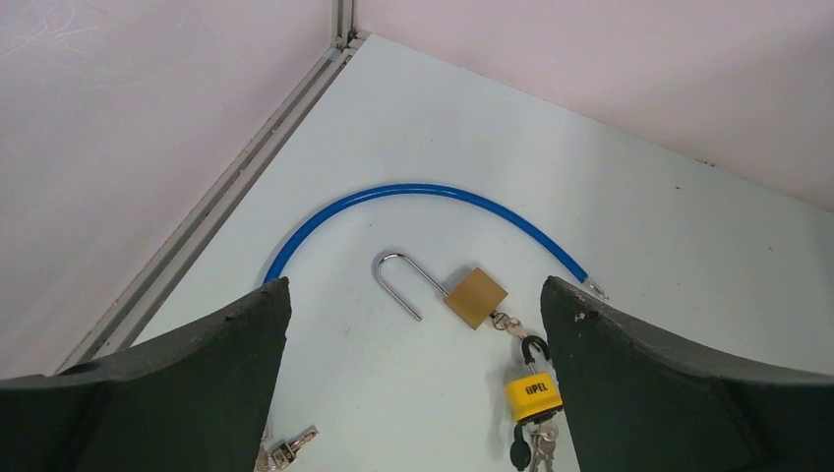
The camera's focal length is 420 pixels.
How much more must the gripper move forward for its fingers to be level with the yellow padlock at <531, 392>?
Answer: ~6 centimetres
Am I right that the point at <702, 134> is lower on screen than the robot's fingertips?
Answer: no
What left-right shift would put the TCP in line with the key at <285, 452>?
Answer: left: 11 centimetres
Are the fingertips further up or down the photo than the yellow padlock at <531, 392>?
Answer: up
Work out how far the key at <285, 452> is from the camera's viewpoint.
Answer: ~35 centimetres
